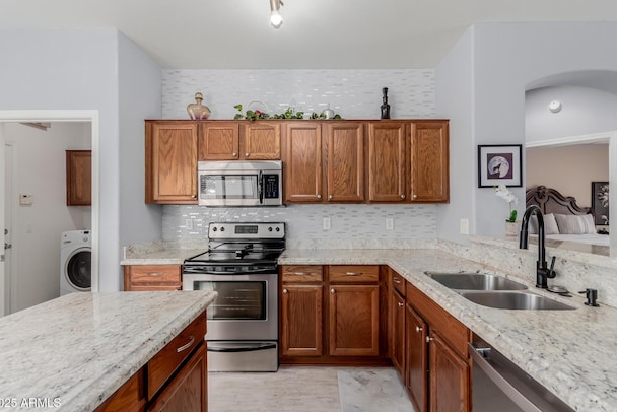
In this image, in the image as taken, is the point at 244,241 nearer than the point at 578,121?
Yes

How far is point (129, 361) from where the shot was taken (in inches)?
31.3

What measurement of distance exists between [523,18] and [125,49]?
3.23 metres

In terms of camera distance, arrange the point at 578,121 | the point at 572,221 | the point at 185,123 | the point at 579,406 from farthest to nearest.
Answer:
the point at 572,221 → the point at 578,121 → the point at 185,123 → the point at 579,406

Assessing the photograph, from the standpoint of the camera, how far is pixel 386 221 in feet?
10.7

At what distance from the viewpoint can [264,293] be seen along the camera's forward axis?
2635mm

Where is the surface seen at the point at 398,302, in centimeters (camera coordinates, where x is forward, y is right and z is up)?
(236, 68, -73)

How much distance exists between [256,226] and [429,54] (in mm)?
2371

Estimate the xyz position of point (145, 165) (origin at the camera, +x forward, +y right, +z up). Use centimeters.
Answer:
(298, -153, 38)

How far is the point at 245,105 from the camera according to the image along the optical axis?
130 inches

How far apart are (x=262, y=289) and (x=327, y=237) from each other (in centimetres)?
93

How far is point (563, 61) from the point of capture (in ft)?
8.02

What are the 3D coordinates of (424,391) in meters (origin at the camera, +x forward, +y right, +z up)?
(1.78, 0.66, -1.05)

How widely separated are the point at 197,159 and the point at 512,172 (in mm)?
2719

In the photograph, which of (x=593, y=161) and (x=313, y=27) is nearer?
(x=313, y=27)

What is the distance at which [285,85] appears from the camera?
3295 millimetres

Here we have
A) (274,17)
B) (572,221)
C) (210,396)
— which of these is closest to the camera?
(274,17)

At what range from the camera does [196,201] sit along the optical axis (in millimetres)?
3000

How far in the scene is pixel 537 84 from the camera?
8.33 feet

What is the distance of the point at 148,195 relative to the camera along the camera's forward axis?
9.82 feet

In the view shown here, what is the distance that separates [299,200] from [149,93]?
1794mm

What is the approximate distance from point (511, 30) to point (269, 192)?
238cm

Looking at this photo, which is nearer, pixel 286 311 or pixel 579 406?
pixel 579 406
